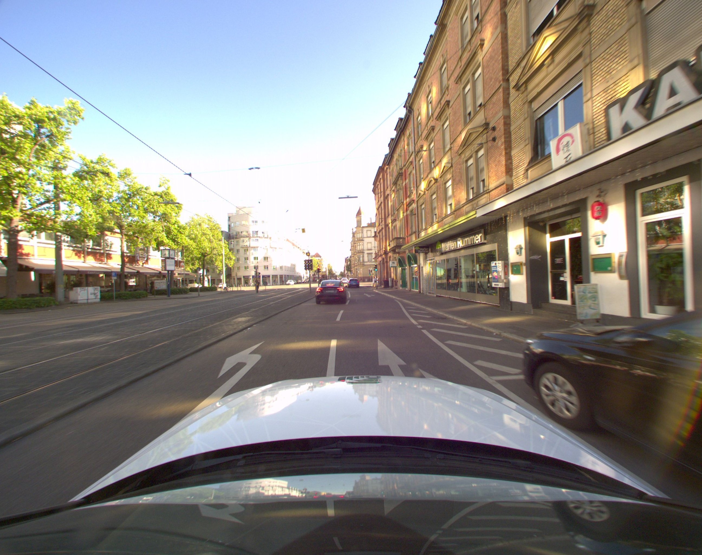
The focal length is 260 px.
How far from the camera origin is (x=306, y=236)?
878 inches

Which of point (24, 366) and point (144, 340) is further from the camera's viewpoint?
point (144, 340)

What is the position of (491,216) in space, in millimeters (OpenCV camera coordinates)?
(5314, -2296, 10311)

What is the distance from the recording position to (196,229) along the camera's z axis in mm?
45189

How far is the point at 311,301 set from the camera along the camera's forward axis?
59.3 feet

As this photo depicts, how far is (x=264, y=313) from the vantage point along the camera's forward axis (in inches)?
441

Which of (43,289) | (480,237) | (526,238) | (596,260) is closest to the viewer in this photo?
(596,260)

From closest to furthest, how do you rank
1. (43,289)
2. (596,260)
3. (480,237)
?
(596,260), (480,237), (43,289)

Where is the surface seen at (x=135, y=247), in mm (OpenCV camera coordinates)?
(-28961, -3661, 34491)

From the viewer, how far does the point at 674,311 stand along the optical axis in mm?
1901

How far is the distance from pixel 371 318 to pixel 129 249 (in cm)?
3931

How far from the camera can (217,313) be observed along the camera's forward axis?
12.1 metres

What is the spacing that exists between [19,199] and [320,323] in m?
25.3

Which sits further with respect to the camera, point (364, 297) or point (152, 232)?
point (152, 232)

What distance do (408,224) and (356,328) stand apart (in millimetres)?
19348

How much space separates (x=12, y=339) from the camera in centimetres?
771

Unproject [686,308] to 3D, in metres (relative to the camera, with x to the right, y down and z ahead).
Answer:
(2.32, 0.22, 1.84)

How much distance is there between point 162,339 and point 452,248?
1350cm

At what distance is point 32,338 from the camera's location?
7.63 m

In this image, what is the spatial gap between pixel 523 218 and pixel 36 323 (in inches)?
864

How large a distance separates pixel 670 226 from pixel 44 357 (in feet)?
42.7

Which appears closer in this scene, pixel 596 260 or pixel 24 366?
pixel 24 366

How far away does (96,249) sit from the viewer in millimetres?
31697
